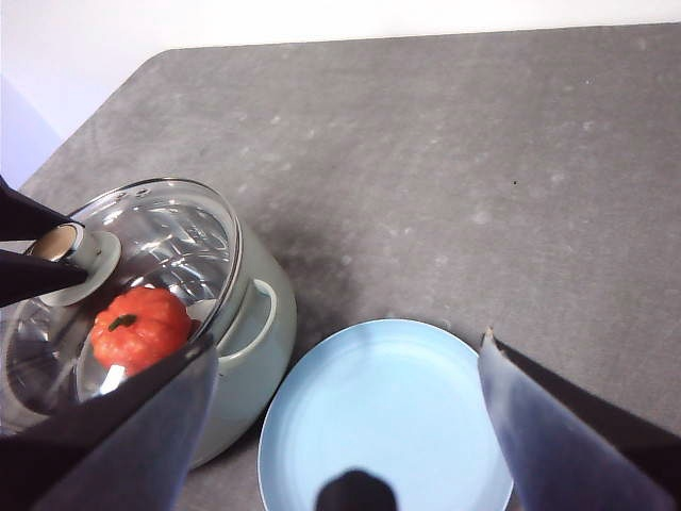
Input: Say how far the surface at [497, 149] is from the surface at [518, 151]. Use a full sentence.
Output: The surface at [518, 151] lies at a distance from the surface at [497, 149] of about 0.9 inches.
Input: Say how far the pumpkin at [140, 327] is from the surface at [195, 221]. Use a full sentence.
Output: The surface at [195, 221] lies at a distance from the pumpkin at [140, 327] of about 4.6 inches.
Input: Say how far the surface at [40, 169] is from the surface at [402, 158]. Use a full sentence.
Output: The surface at [402, 158] lies at a distance from the surface at [40, 169] of about 25.9 inches.
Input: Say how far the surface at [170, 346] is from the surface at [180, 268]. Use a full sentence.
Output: The surface at [180, 268] lies at a distance from the surface at [170, 346] of about 5.0 inches.
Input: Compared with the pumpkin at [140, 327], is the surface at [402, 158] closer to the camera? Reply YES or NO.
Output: NO
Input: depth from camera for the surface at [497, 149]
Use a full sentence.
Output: The camera sees the surface at [497, 149] at a depth of 21.4 inches.
